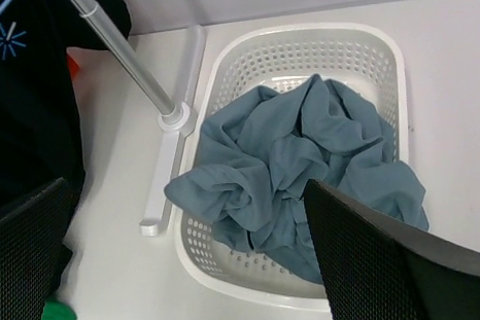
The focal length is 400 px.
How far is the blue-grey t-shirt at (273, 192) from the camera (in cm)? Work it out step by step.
Real size ≈ 23.3 cm
Endpoints: (210, 226), (392, 132)
Size in pixels = √((392 − 210)² + (226 − 132)²) = 205 px
Depth = focal length × real size / size in pixels = 400 × 23.3 / 205 = 45.5 cm
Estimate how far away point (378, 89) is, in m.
0.53
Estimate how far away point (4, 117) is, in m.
0.50
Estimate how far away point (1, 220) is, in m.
0.10
